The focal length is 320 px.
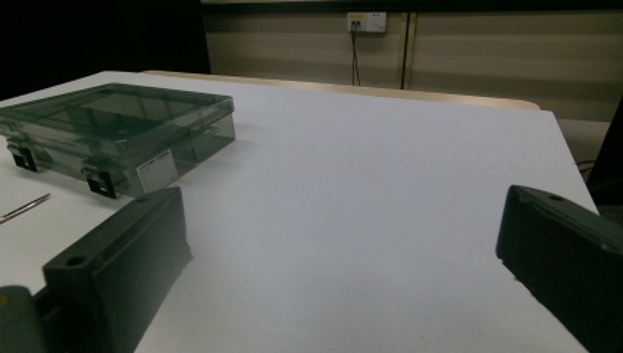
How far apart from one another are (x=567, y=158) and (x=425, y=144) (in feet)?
0.394

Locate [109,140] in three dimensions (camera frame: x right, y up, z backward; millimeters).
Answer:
(-153, 27, -242)

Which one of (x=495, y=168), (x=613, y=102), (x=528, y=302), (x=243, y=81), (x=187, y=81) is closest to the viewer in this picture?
(x=528, y=302)

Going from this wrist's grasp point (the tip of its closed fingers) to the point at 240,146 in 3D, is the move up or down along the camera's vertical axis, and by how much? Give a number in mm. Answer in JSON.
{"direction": "up", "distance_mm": 38}

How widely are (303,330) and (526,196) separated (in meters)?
0.122

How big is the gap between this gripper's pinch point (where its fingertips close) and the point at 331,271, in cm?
9.3

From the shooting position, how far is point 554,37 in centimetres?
124.9

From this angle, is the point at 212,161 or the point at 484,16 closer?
the point at 212,161

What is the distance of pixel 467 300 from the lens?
168 mm

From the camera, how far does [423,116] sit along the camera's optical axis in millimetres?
375

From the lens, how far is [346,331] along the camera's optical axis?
15.8cm

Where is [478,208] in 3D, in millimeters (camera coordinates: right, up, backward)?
(121, -23, -231)

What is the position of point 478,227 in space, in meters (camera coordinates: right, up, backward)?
(0.112, -0.034, -0.214)

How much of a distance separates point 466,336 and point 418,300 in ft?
0.088

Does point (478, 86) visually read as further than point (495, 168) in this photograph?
Yes

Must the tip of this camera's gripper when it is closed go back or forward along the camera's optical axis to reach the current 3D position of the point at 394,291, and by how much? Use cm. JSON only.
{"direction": "forward", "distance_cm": 6.4}

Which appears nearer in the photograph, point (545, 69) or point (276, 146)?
point (276, 146)

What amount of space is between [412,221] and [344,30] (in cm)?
146.2

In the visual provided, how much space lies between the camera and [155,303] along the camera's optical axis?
0.242ft

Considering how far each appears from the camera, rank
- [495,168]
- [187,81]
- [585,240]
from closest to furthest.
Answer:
1. [585,240]
2. [495,168]
3. [187,81]

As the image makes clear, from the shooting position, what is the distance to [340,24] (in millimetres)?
1486

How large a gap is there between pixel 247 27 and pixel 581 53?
4.782 feet

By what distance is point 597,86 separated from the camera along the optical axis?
1.263 m

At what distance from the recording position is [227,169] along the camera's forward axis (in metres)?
0.300

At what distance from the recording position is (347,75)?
1604 millimetres

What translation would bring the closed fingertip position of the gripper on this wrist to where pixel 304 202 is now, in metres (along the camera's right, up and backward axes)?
(-0.014, -0.014, -0.138)

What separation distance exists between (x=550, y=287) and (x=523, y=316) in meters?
0.108
